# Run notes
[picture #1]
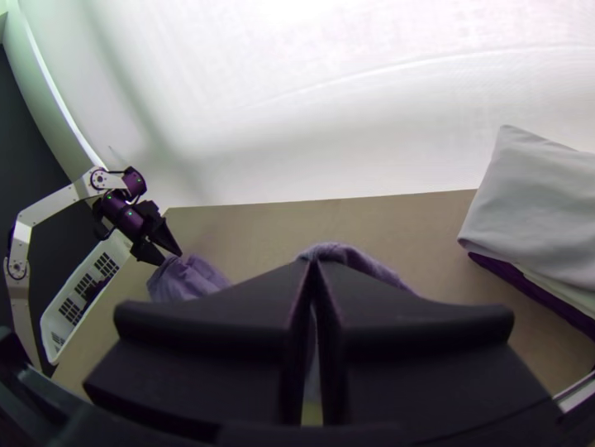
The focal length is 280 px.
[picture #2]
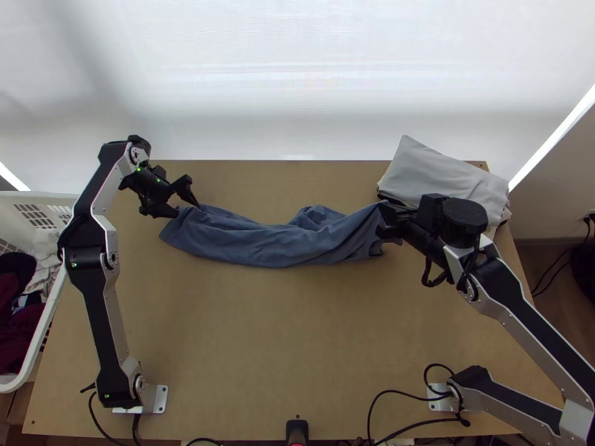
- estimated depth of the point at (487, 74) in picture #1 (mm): 317
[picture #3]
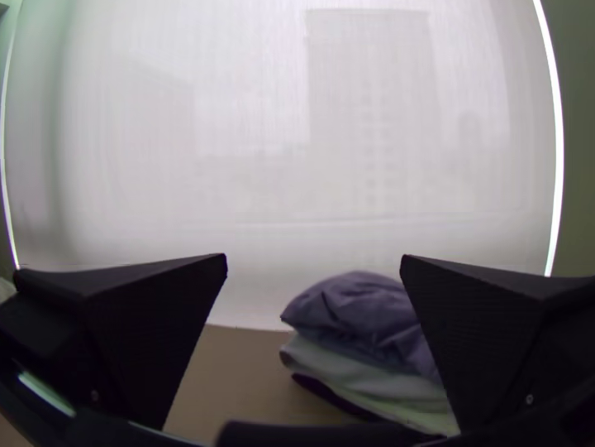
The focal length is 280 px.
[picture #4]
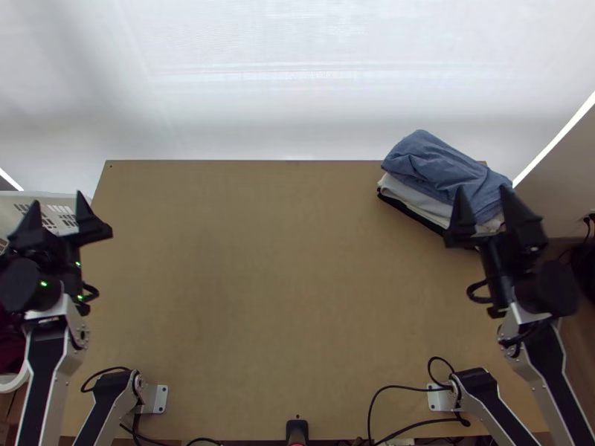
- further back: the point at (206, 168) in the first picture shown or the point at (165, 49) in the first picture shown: point at (206, 168) in the first picture shown
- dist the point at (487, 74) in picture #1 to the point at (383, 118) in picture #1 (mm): 199
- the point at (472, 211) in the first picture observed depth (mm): 272
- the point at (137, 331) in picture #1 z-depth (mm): 40
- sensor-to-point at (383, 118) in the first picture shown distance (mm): 448
